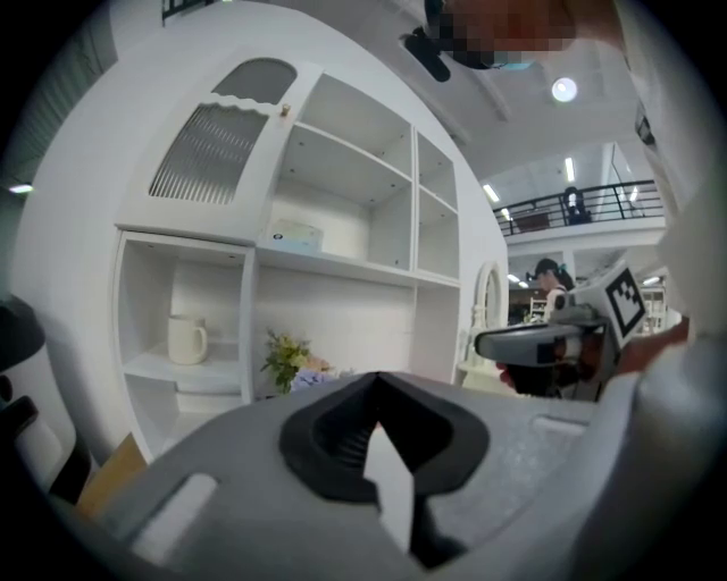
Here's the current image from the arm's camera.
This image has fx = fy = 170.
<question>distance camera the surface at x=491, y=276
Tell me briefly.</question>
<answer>Looking through the camera, the surface at x=491, y=276 is about 63.3 inches away.</answer>
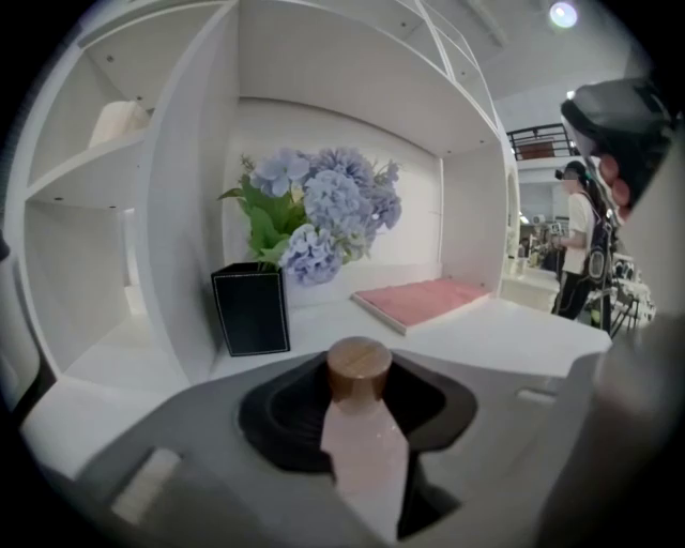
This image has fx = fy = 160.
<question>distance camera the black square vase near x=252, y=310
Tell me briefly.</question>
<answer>Looking through the camera, the black square vase near x=252, y=310 is about 7.4 inches away.</answer>
